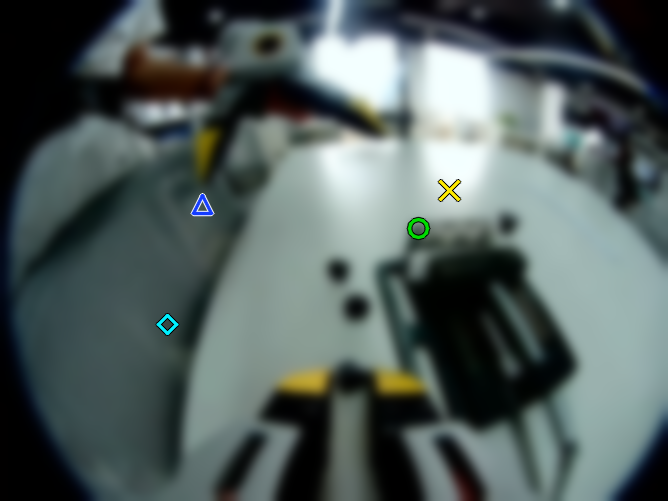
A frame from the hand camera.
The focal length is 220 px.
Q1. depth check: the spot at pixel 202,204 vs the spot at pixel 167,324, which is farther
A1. spot at pixel 202,204

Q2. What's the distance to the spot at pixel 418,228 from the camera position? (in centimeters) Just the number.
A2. 16.4

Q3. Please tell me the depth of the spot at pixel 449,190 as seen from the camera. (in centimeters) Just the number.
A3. 32.5

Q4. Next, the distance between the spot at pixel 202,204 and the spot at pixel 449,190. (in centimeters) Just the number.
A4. 38.5

